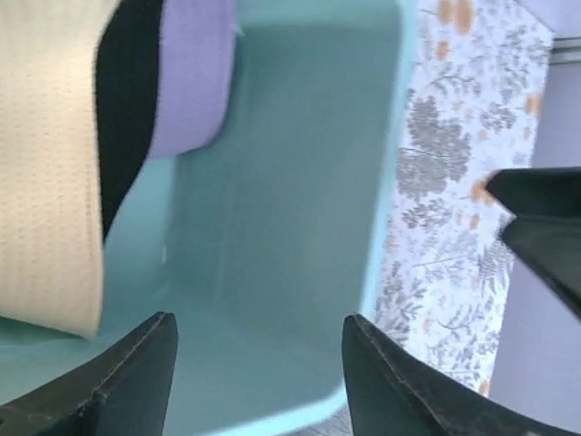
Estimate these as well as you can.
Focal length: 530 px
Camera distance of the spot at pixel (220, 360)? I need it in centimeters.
27.0 centimeters.
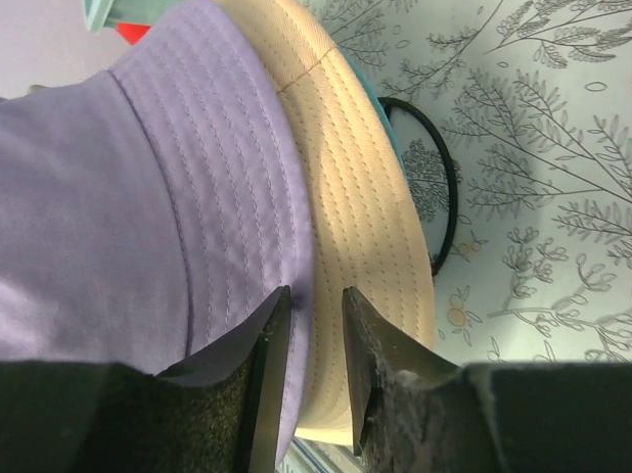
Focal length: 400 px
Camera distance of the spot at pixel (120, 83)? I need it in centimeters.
16.1 centimeters.
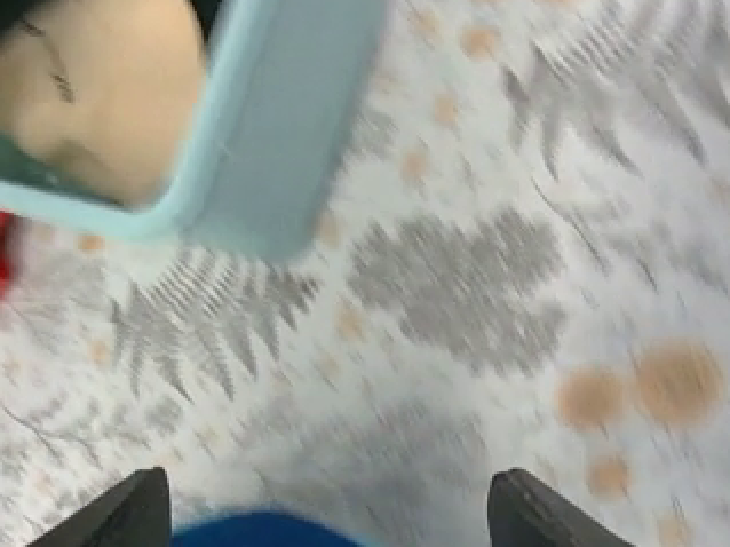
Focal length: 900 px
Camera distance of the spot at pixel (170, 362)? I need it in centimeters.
55.8 centimeters.
